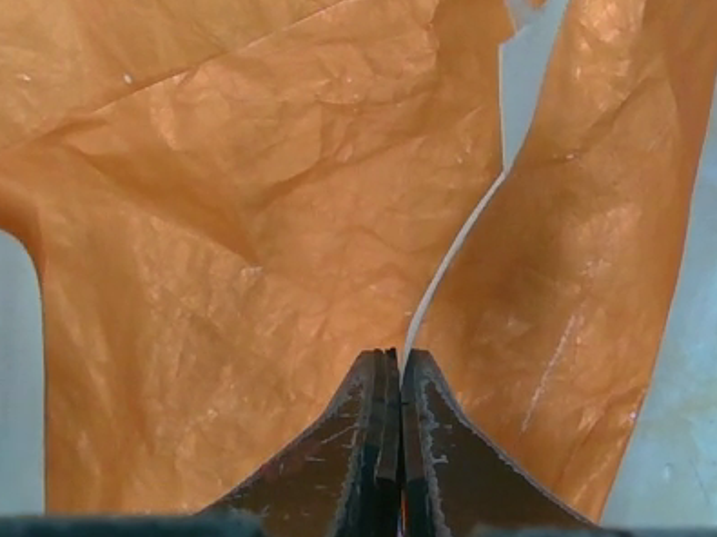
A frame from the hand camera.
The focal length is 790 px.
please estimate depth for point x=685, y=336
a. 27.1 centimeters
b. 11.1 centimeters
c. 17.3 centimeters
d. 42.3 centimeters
c. 17.3 centimeters

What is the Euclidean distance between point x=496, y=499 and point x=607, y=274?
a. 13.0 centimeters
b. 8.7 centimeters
b. 8.7 centimeters

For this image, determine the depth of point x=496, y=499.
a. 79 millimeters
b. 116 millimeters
a. 79 millimeters

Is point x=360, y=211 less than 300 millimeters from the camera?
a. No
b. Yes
b. Yes

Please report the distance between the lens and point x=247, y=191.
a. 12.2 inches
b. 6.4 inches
b. 6.4 inches

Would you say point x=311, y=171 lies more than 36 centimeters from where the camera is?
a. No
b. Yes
a. No

